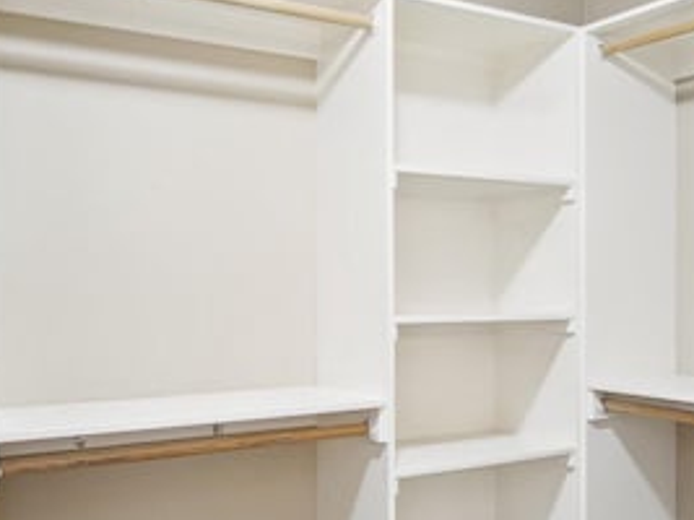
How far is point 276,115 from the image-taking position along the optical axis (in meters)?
2.45

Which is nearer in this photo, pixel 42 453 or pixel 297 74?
pixel 42 453

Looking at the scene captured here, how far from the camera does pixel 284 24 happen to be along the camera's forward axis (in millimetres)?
2320

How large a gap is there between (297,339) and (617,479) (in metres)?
1.02

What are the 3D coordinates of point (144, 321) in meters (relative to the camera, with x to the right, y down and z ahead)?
(-0.50, 0.16, 2.26)

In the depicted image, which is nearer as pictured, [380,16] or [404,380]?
[380,16]

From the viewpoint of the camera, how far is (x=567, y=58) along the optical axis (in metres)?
2.53

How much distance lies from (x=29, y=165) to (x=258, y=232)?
0.58 meters

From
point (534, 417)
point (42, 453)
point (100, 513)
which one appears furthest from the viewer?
point (534, 417)

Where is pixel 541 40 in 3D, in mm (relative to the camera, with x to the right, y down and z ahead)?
(575, -638, 2570)

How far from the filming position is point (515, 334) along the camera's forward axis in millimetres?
2681

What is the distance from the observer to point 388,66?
86.0 inches

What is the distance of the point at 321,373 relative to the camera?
2.45m

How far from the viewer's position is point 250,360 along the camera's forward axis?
2384 millimetres

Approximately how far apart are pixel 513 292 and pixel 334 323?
0.63 meters

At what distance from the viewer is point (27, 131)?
2.18 meters

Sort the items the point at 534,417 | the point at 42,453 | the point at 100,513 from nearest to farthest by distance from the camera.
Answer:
the point at 42,453, the point at 100,513, the point at 534,417

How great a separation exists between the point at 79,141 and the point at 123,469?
2.65ft

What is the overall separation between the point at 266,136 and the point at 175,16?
1.24 feet

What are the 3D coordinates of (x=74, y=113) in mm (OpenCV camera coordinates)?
(-643, -346, 2221)

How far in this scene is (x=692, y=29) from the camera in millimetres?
2226

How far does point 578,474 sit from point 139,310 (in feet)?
4.17

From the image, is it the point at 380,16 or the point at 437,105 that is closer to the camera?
the point at 380,16
